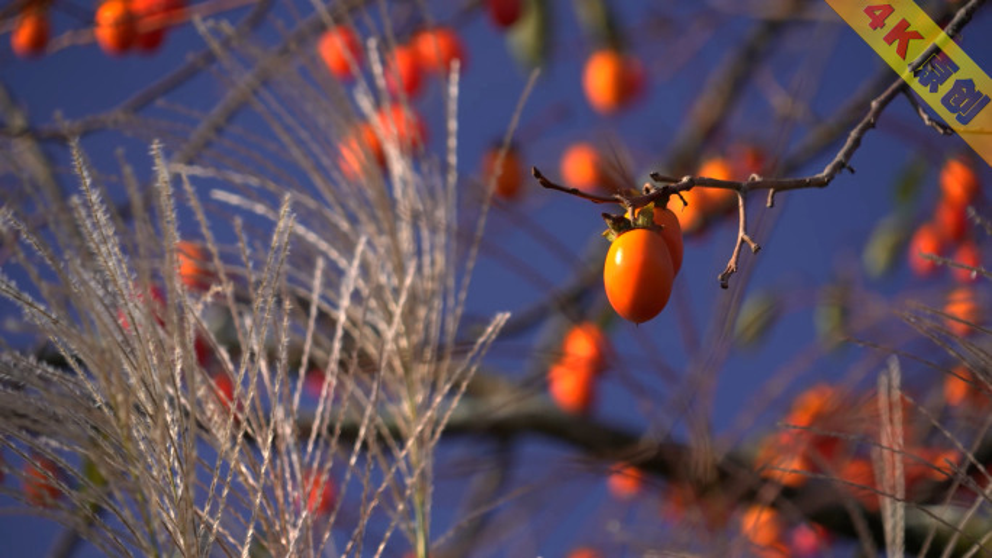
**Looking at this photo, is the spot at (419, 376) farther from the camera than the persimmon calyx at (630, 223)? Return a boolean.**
true

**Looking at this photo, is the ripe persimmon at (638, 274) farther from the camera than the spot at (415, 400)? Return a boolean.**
false

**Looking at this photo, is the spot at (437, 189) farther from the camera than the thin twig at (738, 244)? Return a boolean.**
true

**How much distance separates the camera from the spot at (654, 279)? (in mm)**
In camera coordinates, the spot at (654, 279) has a depth of 758 mm.

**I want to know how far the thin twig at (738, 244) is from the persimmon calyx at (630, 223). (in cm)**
distance from the thin twig at (738, 244) to the persimmon calyx at (630, 223) is roughly 9.7 cm

